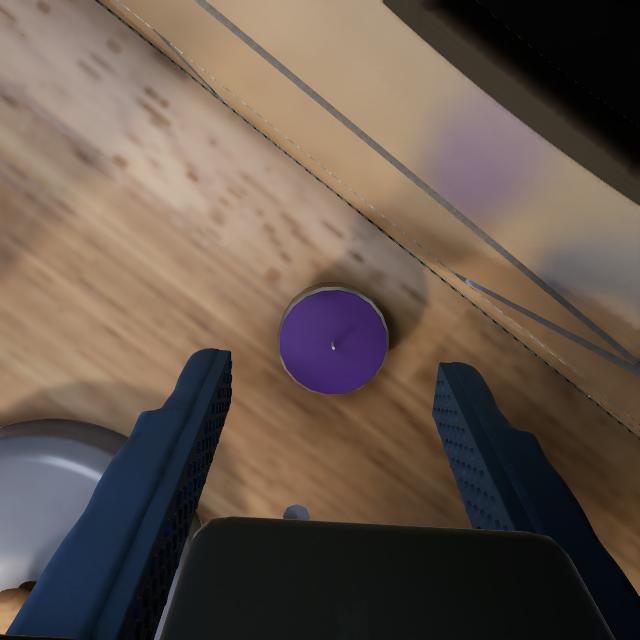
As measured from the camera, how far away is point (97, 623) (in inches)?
2.99

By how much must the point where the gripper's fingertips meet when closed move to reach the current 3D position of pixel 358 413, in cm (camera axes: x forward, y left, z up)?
(4.9, -1.0, -1.7)

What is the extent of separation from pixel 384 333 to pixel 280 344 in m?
0.035

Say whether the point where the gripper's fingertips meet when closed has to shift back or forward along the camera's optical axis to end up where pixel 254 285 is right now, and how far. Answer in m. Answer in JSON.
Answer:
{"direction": "forward", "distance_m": 0.039}

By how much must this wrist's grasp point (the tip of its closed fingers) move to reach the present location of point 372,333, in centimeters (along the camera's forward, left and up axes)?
(2.7, -1.4, 1.3)

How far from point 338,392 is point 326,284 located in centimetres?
3.7

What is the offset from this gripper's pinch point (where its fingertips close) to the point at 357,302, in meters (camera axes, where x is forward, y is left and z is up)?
(0.025, -0.008, 0.024)

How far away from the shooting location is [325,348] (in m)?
0.195

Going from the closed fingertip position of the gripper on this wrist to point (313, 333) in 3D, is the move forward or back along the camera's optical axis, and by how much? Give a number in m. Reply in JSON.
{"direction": "forward", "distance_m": 0.027}

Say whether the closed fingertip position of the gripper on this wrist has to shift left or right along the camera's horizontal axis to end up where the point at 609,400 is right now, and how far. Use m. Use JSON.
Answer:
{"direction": "right", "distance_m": 0.060}

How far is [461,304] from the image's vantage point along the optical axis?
20.8 centimetres

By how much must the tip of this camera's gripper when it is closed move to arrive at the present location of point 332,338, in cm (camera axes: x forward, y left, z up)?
(2.7, 0.0, 1.2)

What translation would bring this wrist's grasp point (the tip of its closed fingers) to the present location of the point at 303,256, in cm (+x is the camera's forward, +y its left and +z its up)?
(3.7, 1.0, 4.0)

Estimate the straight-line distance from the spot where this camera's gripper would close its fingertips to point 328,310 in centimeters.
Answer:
3.3

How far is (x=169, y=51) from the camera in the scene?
0.145 m

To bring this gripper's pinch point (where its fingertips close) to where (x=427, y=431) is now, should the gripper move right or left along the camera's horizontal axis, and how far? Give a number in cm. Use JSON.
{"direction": "right", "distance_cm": 3.6}

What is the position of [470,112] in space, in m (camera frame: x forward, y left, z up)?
(0.021, -0.005, 0.007)

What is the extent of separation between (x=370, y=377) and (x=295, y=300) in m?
0.036

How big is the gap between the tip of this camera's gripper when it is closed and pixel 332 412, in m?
0.051

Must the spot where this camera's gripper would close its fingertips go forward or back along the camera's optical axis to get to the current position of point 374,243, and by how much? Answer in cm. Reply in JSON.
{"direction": "forward", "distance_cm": 3.6}
